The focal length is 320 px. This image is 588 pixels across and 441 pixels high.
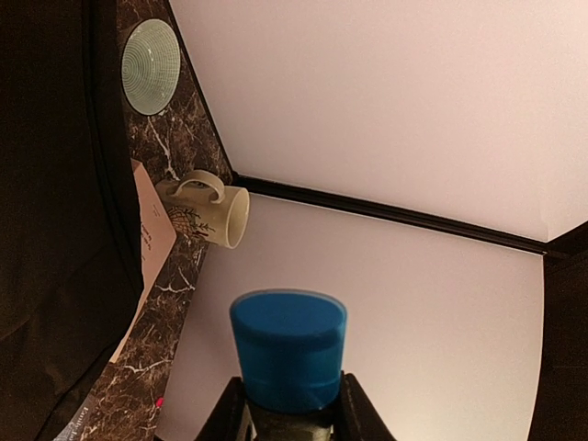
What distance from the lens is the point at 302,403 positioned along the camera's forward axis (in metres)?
0.07

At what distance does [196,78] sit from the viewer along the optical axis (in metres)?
0.52

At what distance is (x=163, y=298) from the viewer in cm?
55.5

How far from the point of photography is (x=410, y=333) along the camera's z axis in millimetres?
706

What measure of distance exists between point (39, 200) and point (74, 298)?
4.01 inches

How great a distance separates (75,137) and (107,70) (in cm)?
6.7

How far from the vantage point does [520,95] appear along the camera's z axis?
1.230 ft

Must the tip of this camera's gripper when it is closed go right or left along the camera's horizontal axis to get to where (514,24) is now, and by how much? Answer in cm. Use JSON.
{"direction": "right", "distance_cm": 29.6}

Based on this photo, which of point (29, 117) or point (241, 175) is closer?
point (29, 117)

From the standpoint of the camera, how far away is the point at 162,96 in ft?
1.12

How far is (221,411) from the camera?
7.0cm

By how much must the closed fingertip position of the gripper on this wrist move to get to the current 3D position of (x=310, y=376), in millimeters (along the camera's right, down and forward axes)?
(3, -20, -28)

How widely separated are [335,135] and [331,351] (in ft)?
1.93

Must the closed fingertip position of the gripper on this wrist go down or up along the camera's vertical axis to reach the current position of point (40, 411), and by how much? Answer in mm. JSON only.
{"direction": "down", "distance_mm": 120}

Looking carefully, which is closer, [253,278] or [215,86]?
[215,86]

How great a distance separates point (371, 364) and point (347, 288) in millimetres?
201

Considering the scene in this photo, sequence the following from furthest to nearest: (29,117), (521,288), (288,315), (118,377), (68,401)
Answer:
1. (521,288)
2. (118,377)
3. (68,401)
4. (29,117)
5. (288,315)

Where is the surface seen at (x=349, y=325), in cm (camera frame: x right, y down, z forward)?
(15.4, 25.2, 72.8)

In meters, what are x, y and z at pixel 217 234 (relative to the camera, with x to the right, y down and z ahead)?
(-0.096, 0.018, 0.432)

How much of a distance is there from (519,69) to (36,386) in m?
0.69

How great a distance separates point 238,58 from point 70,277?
1.367 feet

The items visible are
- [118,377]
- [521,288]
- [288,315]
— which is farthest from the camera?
[521,288]

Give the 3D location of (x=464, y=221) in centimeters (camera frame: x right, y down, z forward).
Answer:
(49.9, 0.1, 78.6)

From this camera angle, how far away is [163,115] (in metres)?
0.43

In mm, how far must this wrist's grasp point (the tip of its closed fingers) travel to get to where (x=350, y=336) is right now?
681

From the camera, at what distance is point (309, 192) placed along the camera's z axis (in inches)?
33.50

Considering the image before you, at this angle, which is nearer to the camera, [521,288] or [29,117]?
[29,117]
